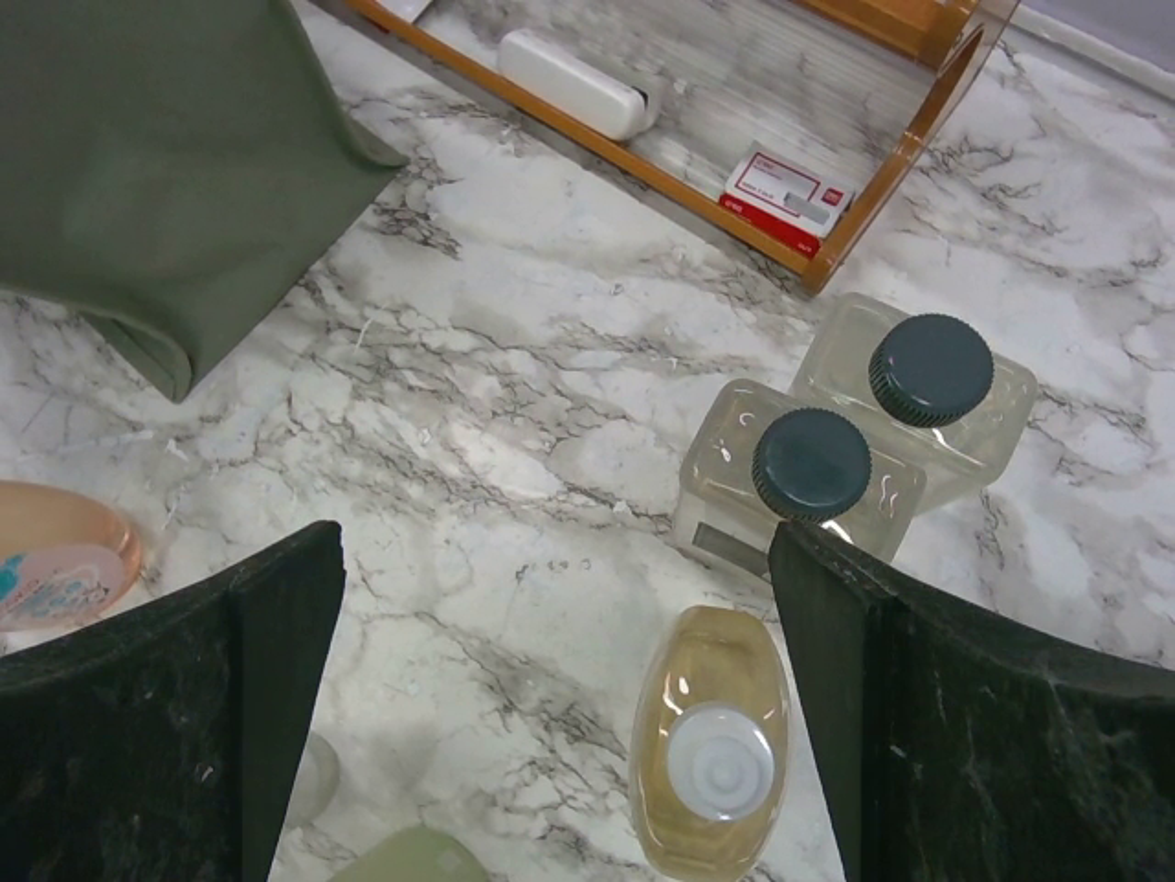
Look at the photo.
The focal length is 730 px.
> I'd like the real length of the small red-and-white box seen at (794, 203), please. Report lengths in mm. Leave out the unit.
67
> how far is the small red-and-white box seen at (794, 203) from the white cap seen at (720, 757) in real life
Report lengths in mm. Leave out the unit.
329
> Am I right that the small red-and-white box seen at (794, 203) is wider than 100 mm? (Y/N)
N
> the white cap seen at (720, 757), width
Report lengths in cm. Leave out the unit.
2.9
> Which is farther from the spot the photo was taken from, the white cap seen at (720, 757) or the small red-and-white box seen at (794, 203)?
small red-and-white box
